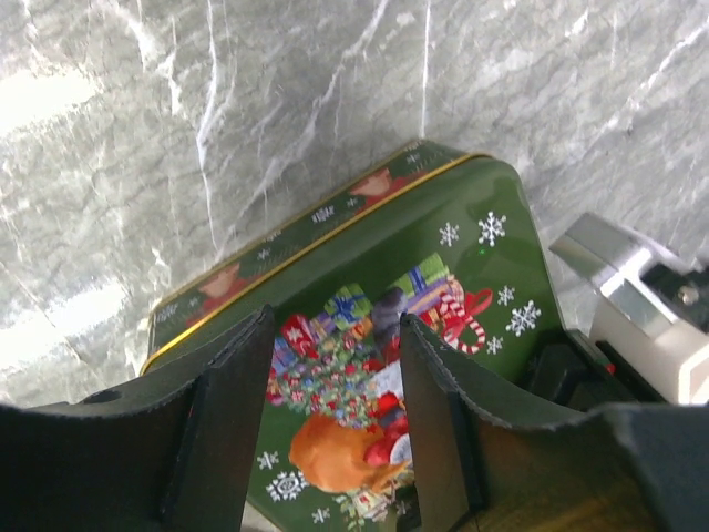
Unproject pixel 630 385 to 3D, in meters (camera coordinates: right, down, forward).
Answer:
(0.113, 0.047, 0.175)

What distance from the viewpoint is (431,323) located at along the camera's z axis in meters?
0.18

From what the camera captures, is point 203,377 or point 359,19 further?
point 359,19

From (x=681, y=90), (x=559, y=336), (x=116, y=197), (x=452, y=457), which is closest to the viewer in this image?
(x=452, y=457)

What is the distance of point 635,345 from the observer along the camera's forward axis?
0.17 metres

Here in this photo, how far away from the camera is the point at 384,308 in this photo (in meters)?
0.17

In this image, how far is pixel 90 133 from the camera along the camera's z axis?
166 millimetres

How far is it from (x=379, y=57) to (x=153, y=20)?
0.09 meters

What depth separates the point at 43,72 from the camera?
0.15 metres

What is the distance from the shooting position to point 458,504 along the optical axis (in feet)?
0.23

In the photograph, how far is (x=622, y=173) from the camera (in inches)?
11.23

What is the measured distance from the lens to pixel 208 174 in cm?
18.8

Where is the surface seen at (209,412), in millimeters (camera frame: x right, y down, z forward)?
(-29, 29, 87)

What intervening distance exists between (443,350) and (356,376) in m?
0.08

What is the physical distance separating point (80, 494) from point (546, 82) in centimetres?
26.5

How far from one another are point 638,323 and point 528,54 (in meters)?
0.15

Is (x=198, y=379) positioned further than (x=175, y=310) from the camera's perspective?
No

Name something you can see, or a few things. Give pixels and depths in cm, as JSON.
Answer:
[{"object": "lid", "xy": [465, 255], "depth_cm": 17.4}]
